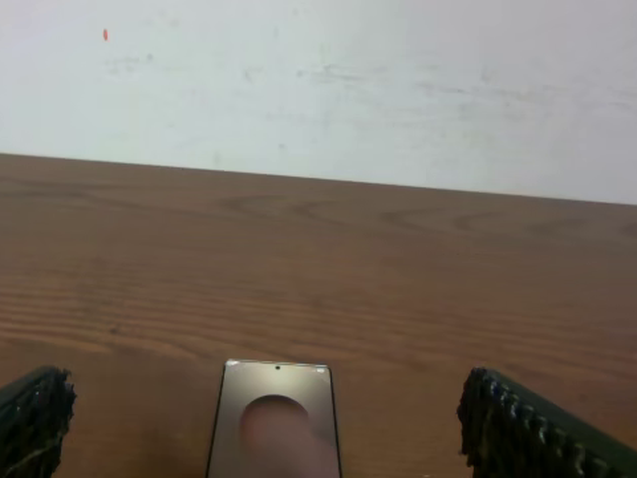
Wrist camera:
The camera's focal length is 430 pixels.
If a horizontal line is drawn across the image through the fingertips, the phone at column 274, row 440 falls below it.
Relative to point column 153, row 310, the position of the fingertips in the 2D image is lower.
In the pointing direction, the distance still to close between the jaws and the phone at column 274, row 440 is 11.6 centimetres.
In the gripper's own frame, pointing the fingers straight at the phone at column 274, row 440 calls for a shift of 0.3 centimetres right and 15.9 centimetres down.
